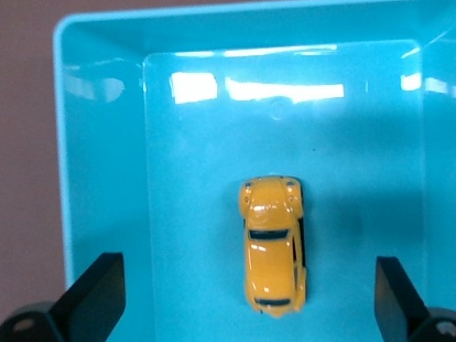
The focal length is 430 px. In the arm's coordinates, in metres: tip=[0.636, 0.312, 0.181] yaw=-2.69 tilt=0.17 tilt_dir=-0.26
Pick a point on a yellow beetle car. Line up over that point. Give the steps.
Yellow beetle car: at (270, 200)
Where the gripper would land: (290, 207)
Error right in the picture ~ -0.015 m
Error up in the picture ~ 0.006 m
Picture right, in the arm's axes = (cos(yaw), sin(yaw)) = (cos(-2.69), sin(-2.69)) = (-0.900, -0.436)
Picture up, in the arm's axes = (-sin(yaw), cos(yaw)) = (0.436, -0.900)
Move = error right * picture right + error up * picture up = -0.015 * (-0.900, -0.436) + 0.006 * (0.436, -0.900) = (0.016, 0.001) m
New position = tip + move = (0.636, 0.312) + (0.016, 0.001) = (0.652, 0.313) m
Distance to move = sqrt(0.016**2 + 0.001**2) = 0.016 m
Lined up to begin with (within 0.02 m)? 0.016 < 0.02, so yes
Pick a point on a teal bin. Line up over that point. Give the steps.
Teal bin: at (354, 95)
Where the gripper would land: (290, 207)
Error right in the picture ~ 0.049 m
Error up in the picture ~ 0.084 m
Picture right, in the arm's axes = (cos(yaw), sin(yaw)) = (cos(-2.69), sin(-2.69)) = (-0.900, -0.436)
Picture up, in the arm's axes = (-sin(yaw), cos(yaw)) = (0.436, -0.900)
Move = error right * picture right + error up * picture up = 0.049 * (-0.900, -0.436) + 0.084 * (0.436, -0.900) = (-0.007, -0.097) m
New position = tip + move = (0.636, 0.312) + (-0.007, -0.097) = (0.629, 0.215) m
Distance to move = sqrt((-0.007)**2 + (-0.097)**2) = 0.097 m
Lined up to begin with (within 0.02 m)? 0.097 >= 0.02, so no
